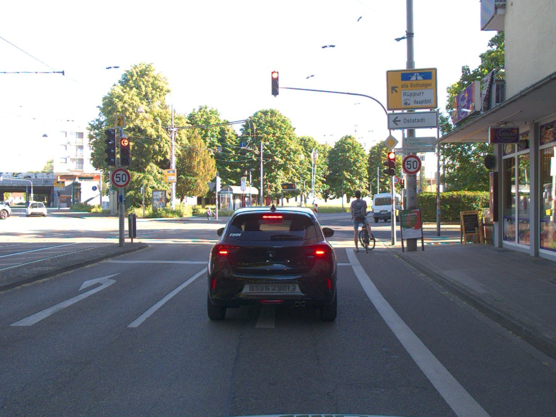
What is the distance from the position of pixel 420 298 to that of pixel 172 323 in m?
4.05

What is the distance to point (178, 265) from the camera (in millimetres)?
13594

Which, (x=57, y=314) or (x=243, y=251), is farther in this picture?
(x=57, y=314)

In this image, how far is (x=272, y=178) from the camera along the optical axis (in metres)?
76.2

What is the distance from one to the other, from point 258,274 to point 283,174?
70.8 meters

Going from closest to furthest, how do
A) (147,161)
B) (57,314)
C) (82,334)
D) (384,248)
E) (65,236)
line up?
(82,334) → (57,314) → (384,248) → (65,236) → (147,161)

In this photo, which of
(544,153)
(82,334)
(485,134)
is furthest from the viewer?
(485,134)

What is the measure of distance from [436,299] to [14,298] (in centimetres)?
666

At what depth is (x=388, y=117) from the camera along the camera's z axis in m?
17.5

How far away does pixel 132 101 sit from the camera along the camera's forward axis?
187 ft

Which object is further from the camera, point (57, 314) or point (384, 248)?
point (384, 248)

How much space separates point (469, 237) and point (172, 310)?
15.8m

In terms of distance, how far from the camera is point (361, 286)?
10.3 meters

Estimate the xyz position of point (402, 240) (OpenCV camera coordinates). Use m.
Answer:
(5.04, 1.23, 22.64)

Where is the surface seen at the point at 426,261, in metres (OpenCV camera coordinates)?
(3.52, 1.21, 13.30)

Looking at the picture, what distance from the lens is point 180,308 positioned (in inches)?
319

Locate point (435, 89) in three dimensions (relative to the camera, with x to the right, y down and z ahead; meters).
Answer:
(4.88, -3.50, 17.25)

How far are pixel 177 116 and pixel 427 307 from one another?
181 feet

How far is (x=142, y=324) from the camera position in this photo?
7060 millimetres

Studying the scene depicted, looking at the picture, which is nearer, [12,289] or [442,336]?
[442,336]

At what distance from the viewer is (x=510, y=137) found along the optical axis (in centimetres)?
1368

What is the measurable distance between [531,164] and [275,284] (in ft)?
31.3

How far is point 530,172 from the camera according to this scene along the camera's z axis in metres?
13.8
